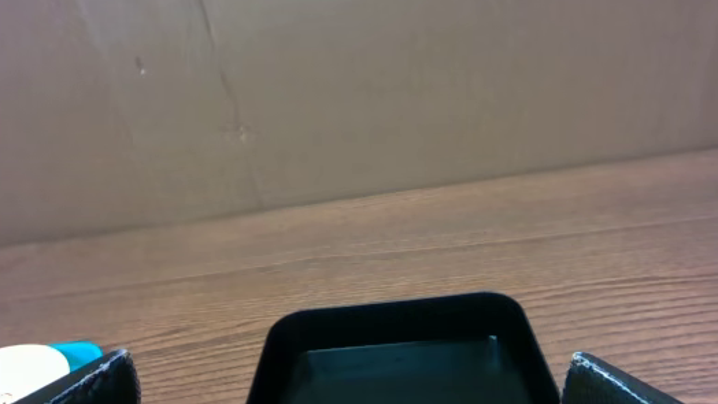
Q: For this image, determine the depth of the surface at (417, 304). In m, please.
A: 0.338
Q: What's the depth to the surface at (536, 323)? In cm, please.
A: 35.6
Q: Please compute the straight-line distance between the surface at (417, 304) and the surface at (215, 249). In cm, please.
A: 31.9
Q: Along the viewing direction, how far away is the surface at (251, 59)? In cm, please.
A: 54.2
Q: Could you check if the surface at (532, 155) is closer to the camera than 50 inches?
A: yes
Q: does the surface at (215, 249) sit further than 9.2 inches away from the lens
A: yes
